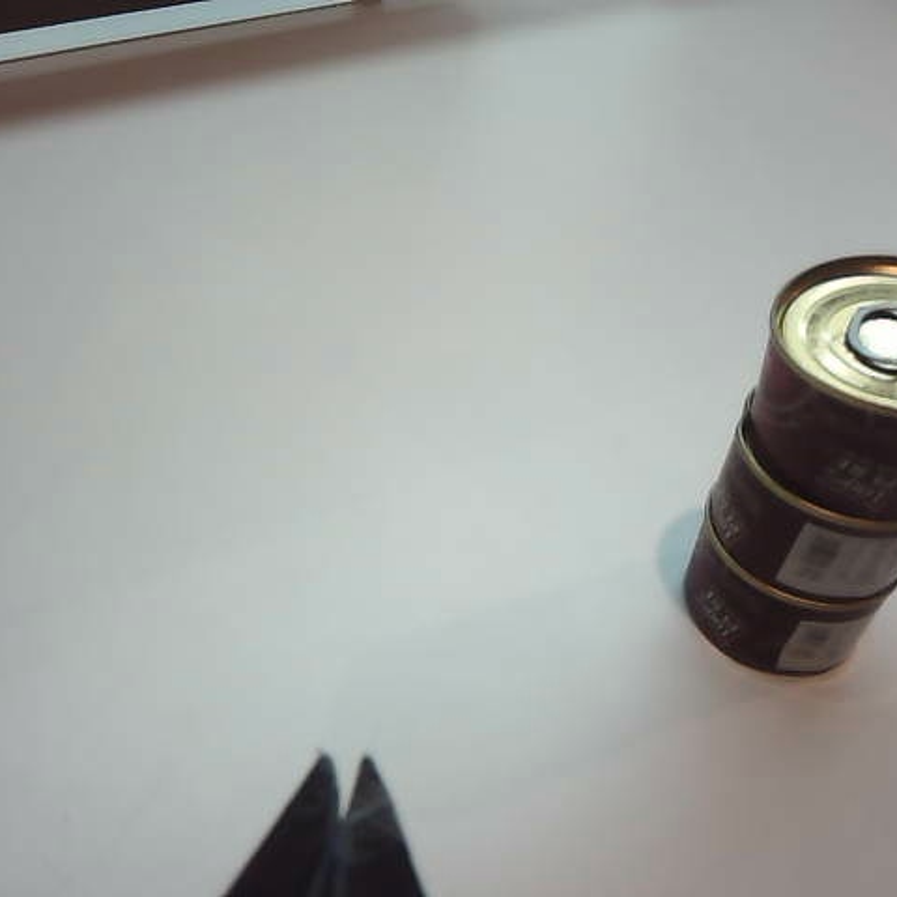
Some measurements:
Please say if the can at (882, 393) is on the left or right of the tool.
Right.
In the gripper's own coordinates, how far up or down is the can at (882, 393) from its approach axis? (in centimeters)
0.3 centimetres up.
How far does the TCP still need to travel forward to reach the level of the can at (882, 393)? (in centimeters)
~9.8 centimetres.
